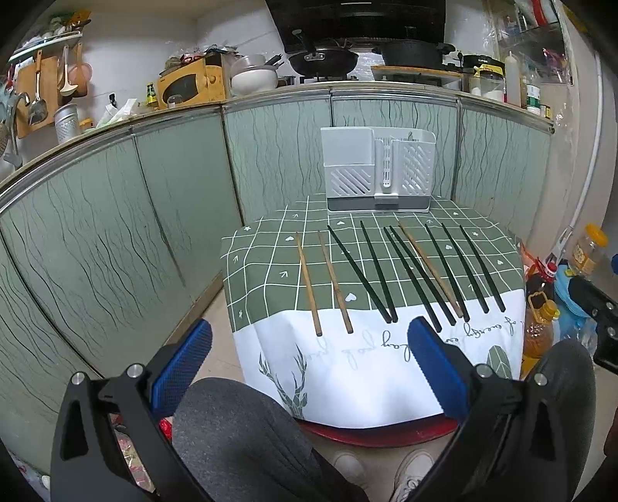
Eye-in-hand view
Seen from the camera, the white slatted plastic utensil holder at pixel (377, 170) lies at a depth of 0.456 metres.
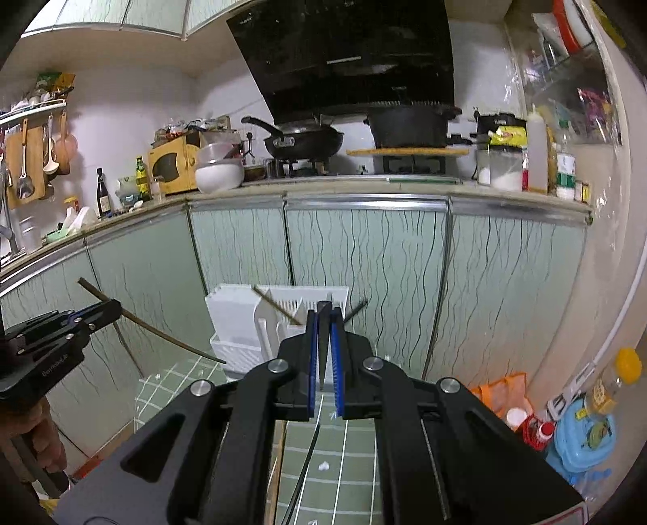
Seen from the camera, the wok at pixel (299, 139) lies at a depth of 0.806 metres.
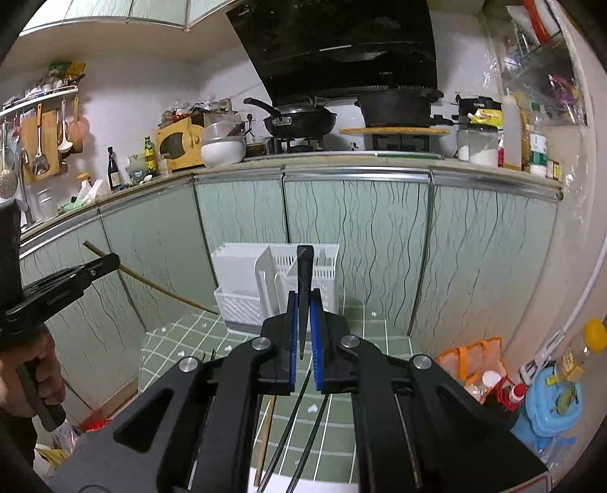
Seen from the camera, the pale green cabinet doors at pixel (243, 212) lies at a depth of 0.853 metres.
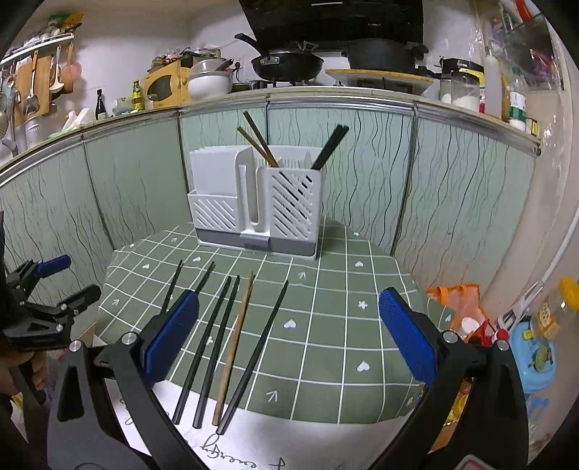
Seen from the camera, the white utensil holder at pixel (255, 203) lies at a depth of 0.370 metres.
